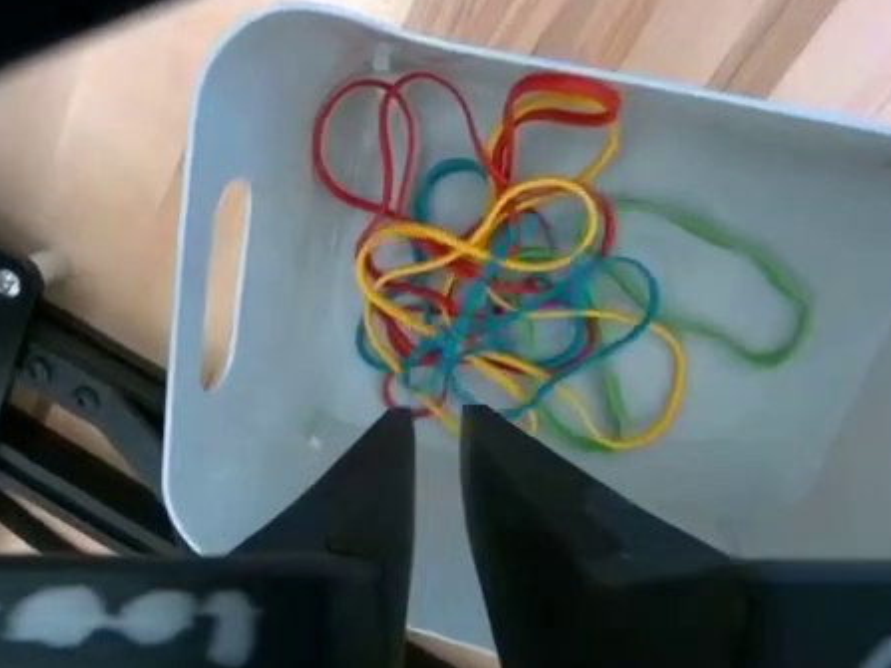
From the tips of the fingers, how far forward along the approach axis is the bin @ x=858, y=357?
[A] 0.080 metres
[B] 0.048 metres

[A] 0.080 metres

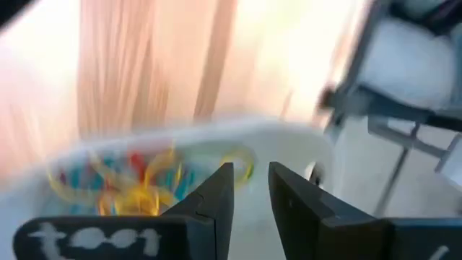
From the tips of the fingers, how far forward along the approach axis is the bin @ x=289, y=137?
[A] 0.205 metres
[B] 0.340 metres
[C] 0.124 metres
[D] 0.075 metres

[C] 0.124 metres

